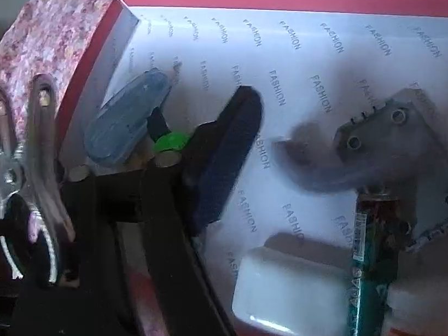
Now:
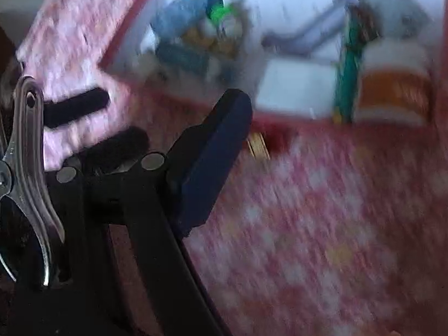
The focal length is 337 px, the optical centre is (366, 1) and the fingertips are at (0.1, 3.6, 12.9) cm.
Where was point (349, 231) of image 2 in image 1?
out of view
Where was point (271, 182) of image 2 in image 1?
out of view
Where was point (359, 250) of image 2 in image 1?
out of view
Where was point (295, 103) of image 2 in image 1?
[289, 324]
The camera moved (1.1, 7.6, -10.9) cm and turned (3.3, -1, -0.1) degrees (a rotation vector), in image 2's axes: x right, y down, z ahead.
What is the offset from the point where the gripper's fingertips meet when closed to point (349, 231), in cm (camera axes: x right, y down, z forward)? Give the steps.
Same point in image 1: out of view, so can't triangulate
Depth by eye ≈ 15.0 cm
Right of the camera ≈ -0.9 cm
Down from the camera ≈ 12.3 cm
Offset = (right, down, depth) − fingertips = (-0.9, 12.3, 15.0) − (0.1, 3.6, 12.9) = (-1.0, 8.7, 2.1) cm
Between the fingers? no
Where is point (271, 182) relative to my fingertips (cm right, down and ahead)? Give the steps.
Same point in image 1: out of view, so can't triangulate
Depth by eye ≈ 17.5 cm
Right of the camera ≈ -5.7 cm
Down from the camera ≈ 10.8 cm
Offset = (right, down, depth) − fingertips = (-5.7, 10.8, 17.5) − (0.1, 3.6, 12.9) = (-5.8, 7.2, 4.6) cm
Between the fingers? no
